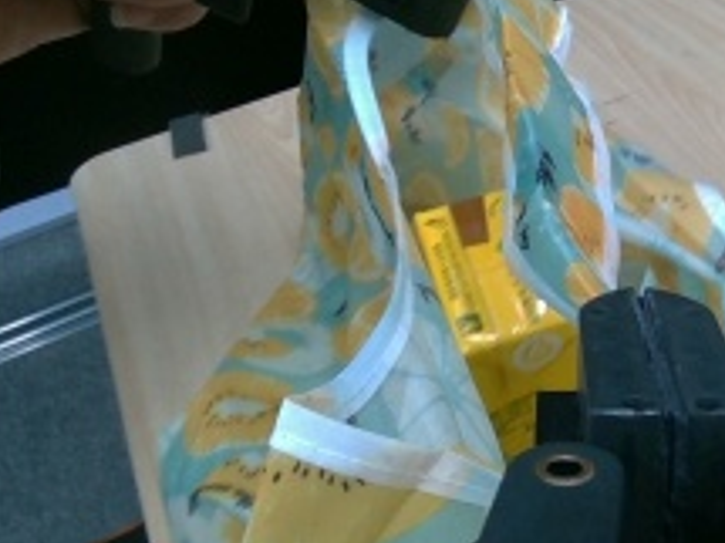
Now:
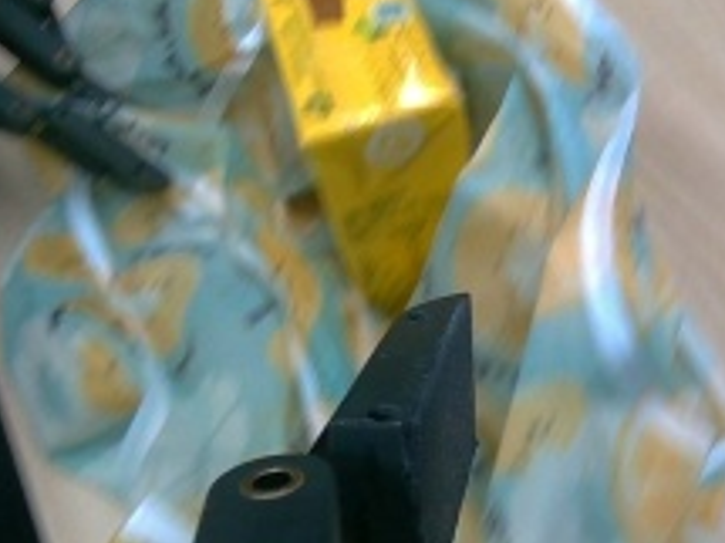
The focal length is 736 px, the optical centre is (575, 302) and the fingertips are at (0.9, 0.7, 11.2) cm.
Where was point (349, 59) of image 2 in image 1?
[496, 273]
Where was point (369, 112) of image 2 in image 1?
[518, 323]
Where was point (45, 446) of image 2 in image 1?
out of view
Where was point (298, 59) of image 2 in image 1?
[451, 274]
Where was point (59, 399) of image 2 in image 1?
out of view
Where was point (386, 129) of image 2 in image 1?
[531, 338]
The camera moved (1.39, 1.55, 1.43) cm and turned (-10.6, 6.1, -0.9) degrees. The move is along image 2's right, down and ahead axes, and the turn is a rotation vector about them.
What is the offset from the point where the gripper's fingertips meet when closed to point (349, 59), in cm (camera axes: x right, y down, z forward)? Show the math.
Match in image 1: (496, 273)
Lens distortion: small
Without the rotation = (496, 273) rotated by (10.6, -6.1, 0.9) degrees = (414, 130)
Disparity in y = 130 - 59 = 71 px
Pixels from centre = 130 - 302 = -172 px
Depth = (focal length * move down - pixels from centre * move ahead) / disparity = (736 * 1.55 - (-172) * 1.43) / 71 = (1140.8 - (-245.96)) / 71 = 1386.76 / 71 = 19.5 cm
Right of the camera = (x - centre x) * depth / focal length = (349 - 575) * 19.5 / 736 = -6.0 cm
Down from the camera = (y - centre y) * depth / focal length = (59 - 302) * 19.5 / 736 = -6.4 cm
Offset = (right, down, depth) - fingertips = (-6.0, -6.4, 19.5) - (0.9, 0.7, 11.2) = (-6.9, -7.1, 8.3) cm
Between the fingers? no
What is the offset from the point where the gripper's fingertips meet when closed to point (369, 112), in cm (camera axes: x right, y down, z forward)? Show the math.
Match in image 1: (518, 323)
Lens distortion: small
Without the rotation = (518, 323) rotated by (10.6, -6.1, 0.9) degrees = (438, 184)
Disparity in y = 184 - 112 = 72 px
Pixels from centre = 184 - 302 = -118 px
Depth = (focal length * move down - pixels from centre * move ahead) / disparity = (736 * 1.55 - (-118) * 1.43) / 72 = (1140.8 - (-168.74)) / 72 = 1309.54 / 72 = 18.2 cm
Right of the camera = (x - centre x) * depth / focal length = (369 - 575) * 18.2 / 736 = -5.1 cm
Down from the camera = (y - centre y) * depth / focal length = (112 - 302) * 18.2 / 736 = -4.7 cm
Offset = (right, down, depth) - fingertips = (-5.1, -4.7, 18.2) - (0.9, 0.7, 11.2) = (-6.0, -5.4, 7.0) cm
Between the fingers? no
